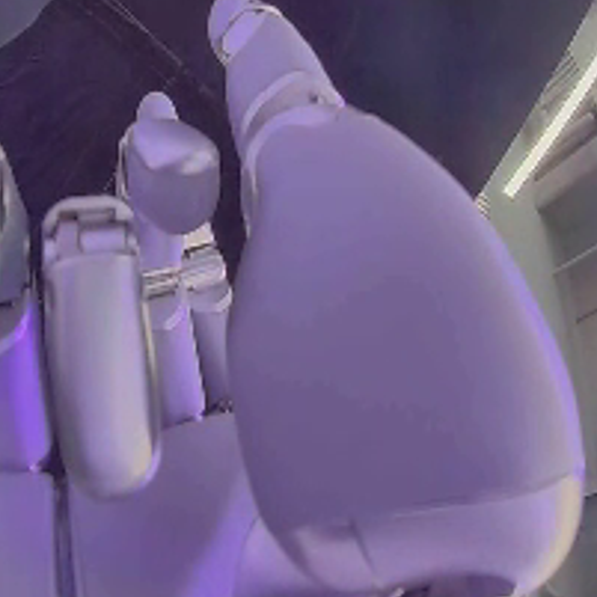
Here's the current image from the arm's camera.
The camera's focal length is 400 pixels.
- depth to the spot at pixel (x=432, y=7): 37.7 inches
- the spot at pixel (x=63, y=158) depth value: 25.0 inches
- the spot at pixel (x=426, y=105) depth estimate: 43.8 inches
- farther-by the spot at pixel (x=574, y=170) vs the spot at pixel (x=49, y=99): 79.8 inches
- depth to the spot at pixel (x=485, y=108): 44.2 inches
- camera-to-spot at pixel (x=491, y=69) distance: 41.6 inches
